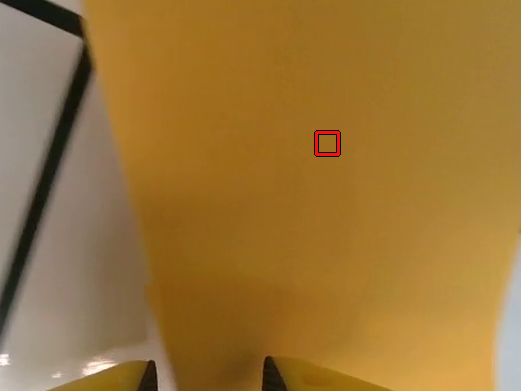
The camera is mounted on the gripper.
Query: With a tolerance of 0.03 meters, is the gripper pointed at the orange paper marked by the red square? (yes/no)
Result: no
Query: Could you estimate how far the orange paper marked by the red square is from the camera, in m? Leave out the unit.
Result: 0.108
